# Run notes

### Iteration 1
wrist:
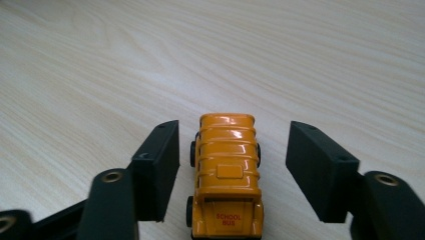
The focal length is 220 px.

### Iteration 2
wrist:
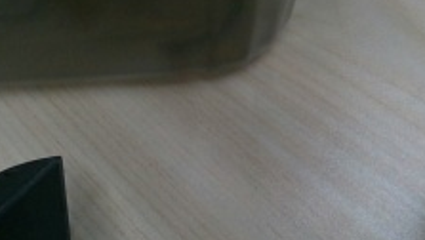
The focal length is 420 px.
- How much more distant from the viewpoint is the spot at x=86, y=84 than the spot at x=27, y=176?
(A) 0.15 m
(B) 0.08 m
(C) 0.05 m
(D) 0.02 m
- C
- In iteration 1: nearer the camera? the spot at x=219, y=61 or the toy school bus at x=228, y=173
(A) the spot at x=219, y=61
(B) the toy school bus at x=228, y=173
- B
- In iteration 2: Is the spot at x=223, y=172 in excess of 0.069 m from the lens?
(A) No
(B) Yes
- B
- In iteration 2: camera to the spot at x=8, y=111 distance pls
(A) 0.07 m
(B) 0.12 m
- B
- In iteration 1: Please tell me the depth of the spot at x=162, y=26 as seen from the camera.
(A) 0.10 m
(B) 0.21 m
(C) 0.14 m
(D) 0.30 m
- B
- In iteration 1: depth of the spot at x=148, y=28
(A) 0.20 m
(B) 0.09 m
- A
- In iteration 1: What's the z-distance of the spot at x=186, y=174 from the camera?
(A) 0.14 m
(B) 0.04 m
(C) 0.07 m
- A
